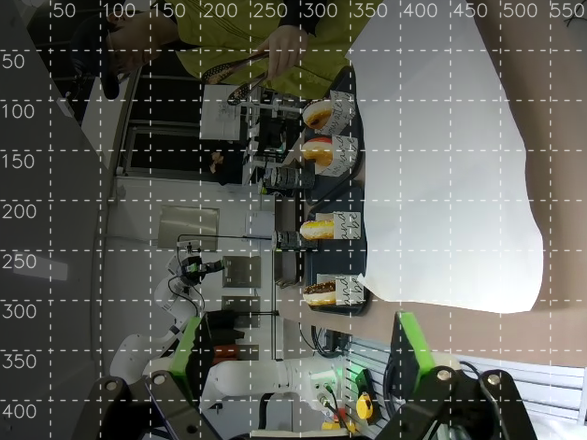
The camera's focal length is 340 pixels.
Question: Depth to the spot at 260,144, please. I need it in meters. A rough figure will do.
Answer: About 3.3 m.

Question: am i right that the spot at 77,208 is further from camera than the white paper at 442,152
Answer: Yes.

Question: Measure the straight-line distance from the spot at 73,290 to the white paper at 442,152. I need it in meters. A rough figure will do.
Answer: About 3.5 m.

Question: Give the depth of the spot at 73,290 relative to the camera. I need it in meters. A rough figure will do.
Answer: About 2.8 m.

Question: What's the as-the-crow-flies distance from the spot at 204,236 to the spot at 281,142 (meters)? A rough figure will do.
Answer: About 1.6 m.

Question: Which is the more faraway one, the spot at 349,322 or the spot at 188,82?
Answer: The spot at 188,82.

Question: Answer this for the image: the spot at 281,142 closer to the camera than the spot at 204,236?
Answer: Yes.

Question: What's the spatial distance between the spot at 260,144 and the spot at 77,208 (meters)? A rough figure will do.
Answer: About 2.0 m.

